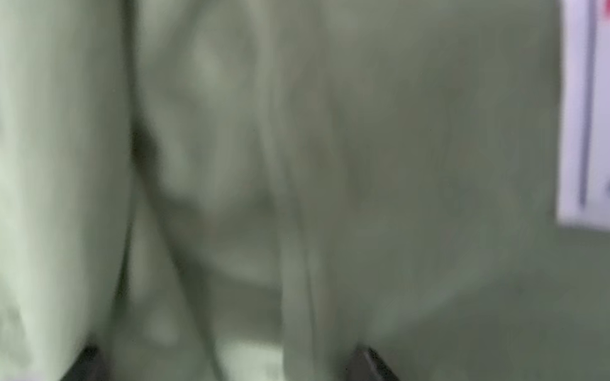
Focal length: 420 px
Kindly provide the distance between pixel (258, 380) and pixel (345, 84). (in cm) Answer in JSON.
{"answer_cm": 7.1}
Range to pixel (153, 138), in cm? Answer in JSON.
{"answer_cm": 8.6}
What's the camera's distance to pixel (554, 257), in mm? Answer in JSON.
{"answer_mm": 88}
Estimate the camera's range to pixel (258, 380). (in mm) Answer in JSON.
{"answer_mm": 109}
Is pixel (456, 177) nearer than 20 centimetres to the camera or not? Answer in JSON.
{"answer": true}
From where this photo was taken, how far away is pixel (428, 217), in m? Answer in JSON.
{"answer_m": 0.088}
